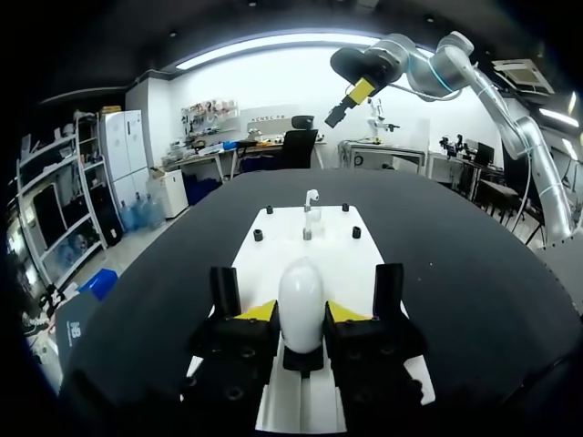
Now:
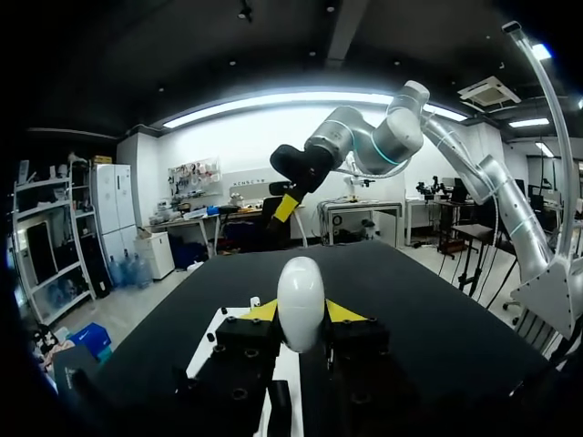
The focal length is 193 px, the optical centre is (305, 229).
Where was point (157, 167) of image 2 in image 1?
[169, 108]
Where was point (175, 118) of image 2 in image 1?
[189, 59]
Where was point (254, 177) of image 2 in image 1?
[274, 113]
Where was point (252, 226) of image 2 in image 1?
[272, 159]
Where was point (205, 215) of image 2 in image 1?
[221, 150]
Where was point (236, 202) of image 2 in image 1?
[254, 137]
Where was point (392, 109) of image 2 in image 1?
[445, 45]
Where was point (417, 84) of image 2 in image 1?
[462, 35]
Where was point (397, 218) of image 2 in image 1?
[419, 166]
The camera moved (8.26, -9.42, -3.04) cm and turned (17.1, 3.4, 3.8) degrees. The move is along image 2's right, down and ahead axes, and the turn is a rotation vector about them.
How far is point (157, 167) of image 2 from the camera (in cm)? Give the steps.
Match in image 1: (169, 108)
Lens distortion: too large to triangulate
Depth ≈ 287.7 cm
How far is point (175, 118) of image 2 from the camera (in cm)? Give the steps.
Match in image 1: (189, 59)
Lens distortion: too large to triangulate
Depth ≈ 225.3 cm
